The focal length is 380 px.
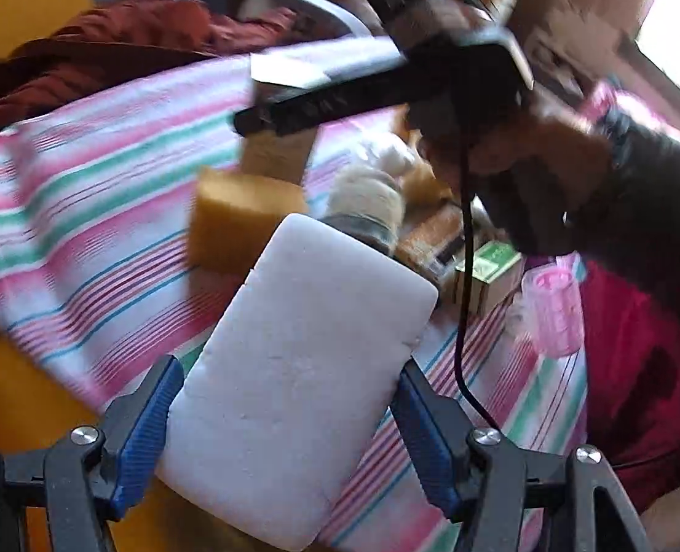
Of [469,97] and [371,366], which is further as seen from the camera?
[469,97]

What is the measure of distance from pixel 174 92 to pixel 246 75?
9.3 cm

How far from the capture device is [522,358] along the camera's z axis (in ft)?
0.887

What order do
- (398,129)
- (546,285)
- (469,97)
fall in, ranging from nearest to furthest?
1. (469,97)
2. (546,285)
3. (398,129)

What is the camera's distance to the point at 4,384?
0.476 ft

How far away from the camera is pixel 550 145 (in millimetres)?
150

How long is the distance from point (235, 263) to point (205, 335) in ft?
0.154

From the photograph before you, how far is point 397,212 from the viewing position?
0.867ft

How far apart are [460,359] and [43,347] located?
0.856 ft

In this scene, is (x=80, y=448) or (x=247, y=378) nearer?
(x=80, y=448)

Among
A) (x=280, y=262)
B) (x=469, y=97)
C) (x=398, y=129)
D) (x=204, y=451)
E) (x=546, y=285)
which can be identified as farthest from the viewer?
(x=398, y=129)

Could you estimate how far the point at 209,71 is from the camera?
0.369 meters

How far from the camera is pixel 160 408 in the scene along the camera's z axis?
0.090 metres

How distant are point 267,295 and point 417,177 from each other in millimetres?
214

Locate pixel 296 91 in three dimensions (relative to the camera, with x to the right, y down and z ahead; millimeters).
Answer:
(-19, -89, 167)

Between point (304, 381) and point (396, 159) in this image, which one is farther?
point (396, 159)

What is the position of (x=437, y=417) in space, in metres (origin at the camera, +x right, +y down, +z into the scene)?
(0.025, 0.035, 0.088)

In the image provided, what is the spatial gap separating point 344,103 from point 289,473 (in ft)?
0.491

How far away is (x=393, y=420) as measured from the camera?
8.33 inches

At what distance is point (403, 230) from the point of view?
0.305m

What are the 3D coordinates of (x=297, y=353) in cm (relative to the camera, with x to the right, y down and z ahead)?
(-1.2, 2.3, 10.8)

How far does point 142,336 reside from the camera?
193 millimetres

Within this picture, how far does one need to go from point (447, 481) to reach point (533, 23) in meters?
3.022
